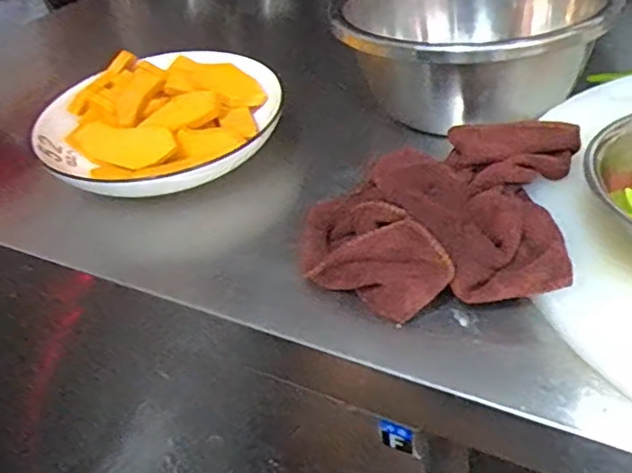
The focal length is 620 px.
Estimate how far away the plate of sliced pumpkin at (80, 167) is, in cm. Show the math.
Edge pixels: (40, 162), (281, 82)
True size ≈ 18.9 cm
Size in the image = √((281 − 40)² + (162 − 82)²) = 254 px
Depth = focal length × true size / size in the image = 620 × 18.9 / 254 = 46.1 cm
